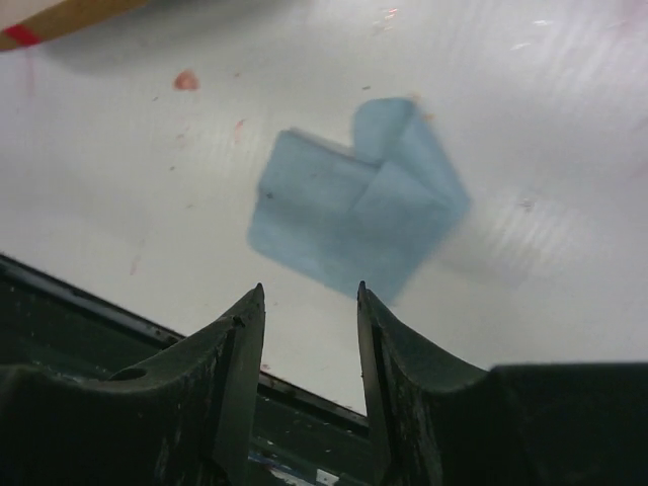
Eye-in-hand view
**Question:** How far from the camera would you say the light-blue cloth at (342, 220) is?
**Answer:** 20.4 centimetres

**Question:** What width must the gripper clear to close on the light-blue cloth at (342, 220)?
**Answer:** 9.5 centimetres

